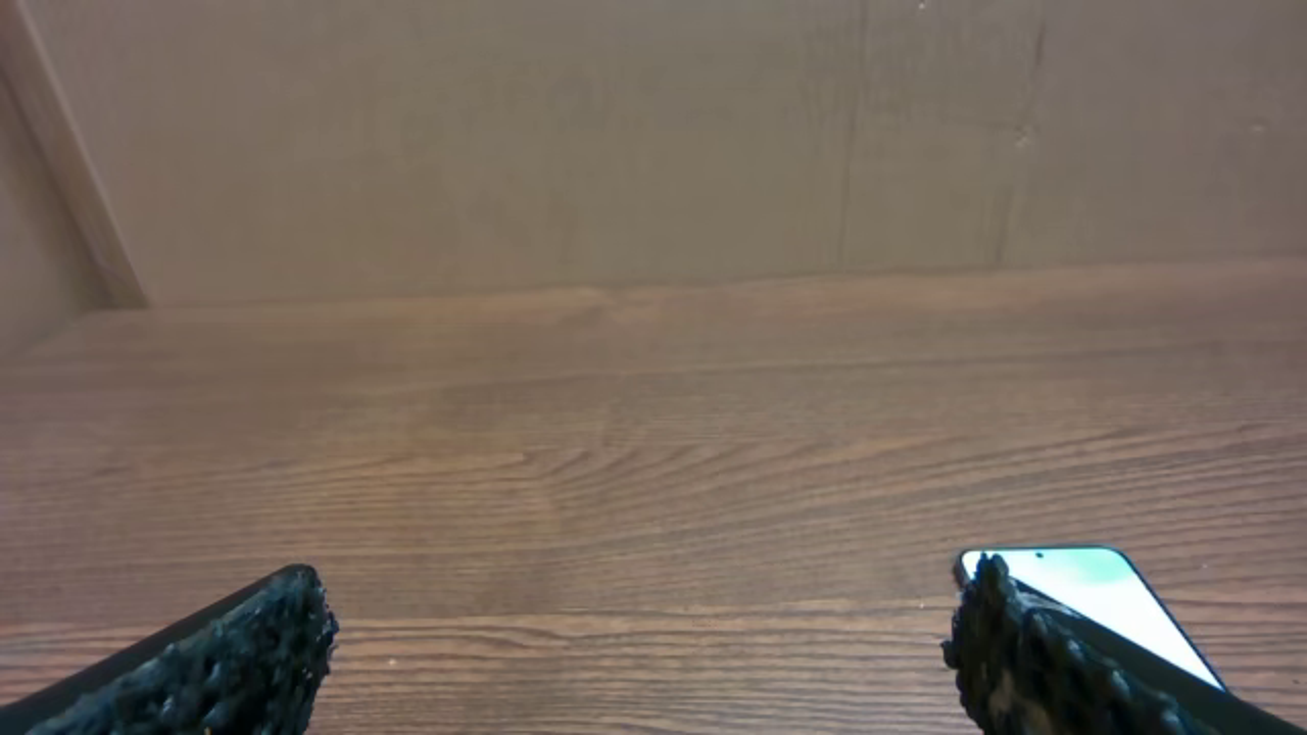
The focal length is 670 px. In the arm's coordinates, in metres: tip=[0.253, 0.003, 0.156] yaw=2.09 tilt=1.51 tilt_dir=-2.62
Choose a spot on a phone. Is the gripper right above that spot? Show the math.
Phone: pixel (1087, 578)
Spot straight below the gripper: below the picture
Gap right in the picture ≈ 0.184 m
Gap up in the picture ≈ 0.140 m
Picture right, in the arm's axes = (cos(yaw), sin(yaw)) = (cos(2.09), sin(2.09)) = (-0.496, 0.868)
Picture up, in the arm's axes = (-sin(yaw), cos(yaw)) = (-0.868, -0.496)
Move = gap right · picture right + gap up · picture up = 0.184 · (-0.496, 0.868) + 0.140 · (-0.868, -0.496) = (-0.213, 0.090) m
Target = tip + move = (0.253, 0.003) + (-0.213, 0.090) = (0.040, 0.093) m
Length of the move = √((-0.213)² + 0.090²) = 0.231 m
Lined up (within 0.02 m)? 0.231 ≥ 0.02, so no
